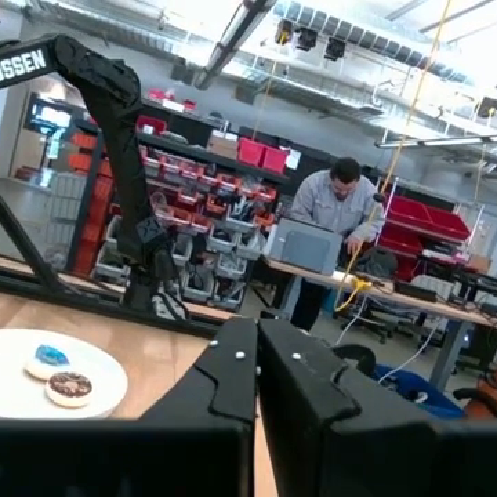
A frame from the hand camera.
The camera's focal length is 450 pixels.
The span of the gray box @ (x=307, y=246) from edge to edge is 21.0 cm.
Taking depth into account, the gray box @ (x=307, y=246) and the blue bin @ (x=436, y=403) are 119.1 cm apart.
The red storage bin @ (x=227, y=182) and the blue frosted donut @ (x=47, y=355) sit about 184.2 cm from each other.
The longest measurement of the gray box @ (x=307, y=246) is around 35.2 cm.
